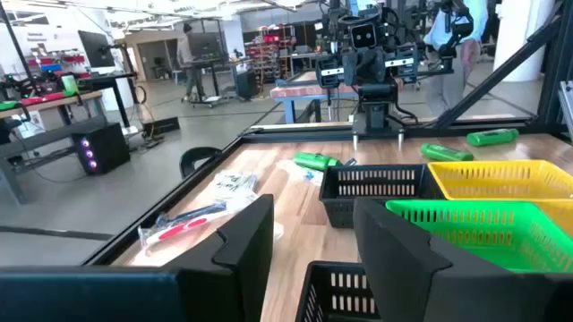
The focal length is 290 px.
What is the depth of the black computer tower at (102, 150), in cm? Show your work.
Real span ≈ 44.3 cm
Edges: (96, 129), (109, 171)
Span in the image = sqrt((109 - 96)^2 + (171 - 129)^2) = 44 px
Distance from the camera = focal length * real span / span in the image = 290 * 44.3 / 44 = 292.0 cm
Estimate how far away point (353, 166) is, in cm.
44.9
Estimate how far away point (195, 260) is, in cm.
6.1
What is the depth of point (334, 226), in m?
0.391
